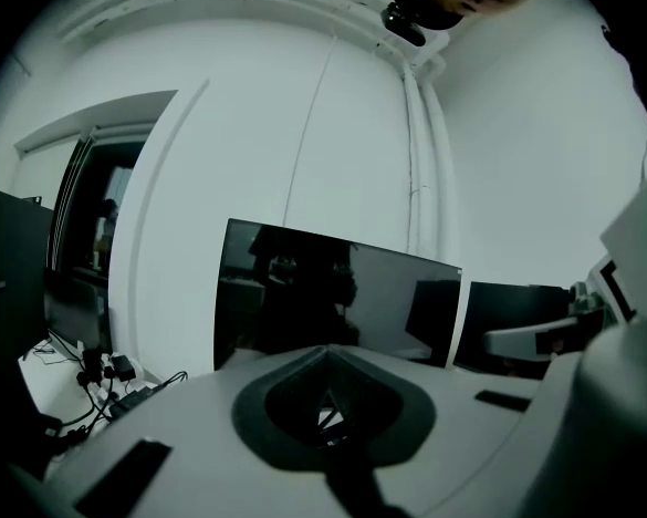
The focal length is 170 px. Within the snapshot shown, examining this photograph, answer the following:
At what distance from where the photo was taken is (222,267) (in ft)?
0.830

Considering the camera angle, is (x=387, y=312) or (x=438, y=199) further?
(x=438, y=199)

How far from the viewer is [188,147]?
406 millimetres

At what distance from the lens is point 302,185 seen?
1.728ft

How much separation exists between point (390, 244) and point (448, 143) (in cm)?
78.8

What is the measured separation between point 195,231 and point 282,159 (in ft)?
1.169

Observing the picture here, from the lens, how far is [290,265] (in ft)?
0.932

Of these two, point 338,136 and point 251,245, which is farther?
point 338,136

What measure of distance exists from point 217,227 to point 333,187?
39.8 cm

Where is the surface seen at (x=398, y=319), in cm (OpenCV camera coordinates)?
(17.1, 13.7, 34.6)

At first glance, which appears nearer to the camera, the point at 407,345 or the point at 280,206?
the point at 407,345

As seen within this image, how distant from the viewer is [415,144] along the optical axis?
663 millimetres

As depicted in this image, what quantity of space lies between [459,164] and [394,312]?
1.100 metres

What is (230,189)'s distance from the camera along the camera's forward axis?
453mm

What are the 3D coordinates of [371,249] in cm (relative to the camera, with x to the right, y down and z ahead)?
(9.5, -1.9, 32.7)

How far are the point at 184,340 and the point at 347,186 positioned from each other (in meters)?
0.741

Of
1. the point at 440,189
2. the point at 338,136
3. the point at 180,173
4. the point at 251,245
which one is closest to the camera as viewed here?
the point at 251,245

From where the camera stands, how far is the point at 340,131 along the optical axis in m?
0.584

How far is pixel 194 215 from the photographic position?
416 mm

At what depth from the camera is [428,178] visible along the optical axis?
614 millimetres

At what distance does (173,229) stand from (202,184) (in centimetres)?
16.3

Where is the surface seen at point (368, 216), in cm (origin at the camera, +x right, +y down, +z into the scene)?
(16.8, -16.0, 60.1)

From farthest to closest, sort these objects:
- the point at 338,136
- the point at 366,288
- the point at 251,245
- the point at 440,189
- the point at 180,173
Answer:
1. the point at 440,189
2. the point at 338,136
3. the point at 180,173
4. the point at 366,288
5. the point at 251,245
